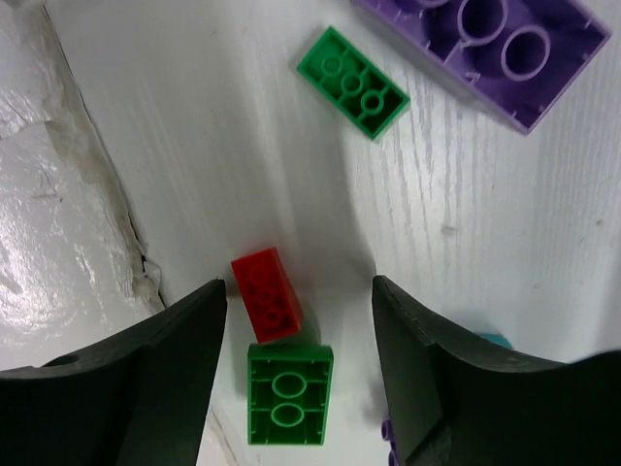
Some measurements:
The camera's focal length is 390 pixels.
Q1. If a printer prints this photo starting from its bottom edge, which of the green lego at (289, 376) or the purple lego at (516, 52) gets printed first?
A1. the green lego

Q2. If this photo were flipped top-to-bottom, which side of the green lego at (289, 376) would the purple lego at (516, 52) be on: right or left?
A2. right

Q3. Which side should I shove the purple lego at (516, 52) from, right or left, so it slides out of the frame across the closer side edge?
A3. left

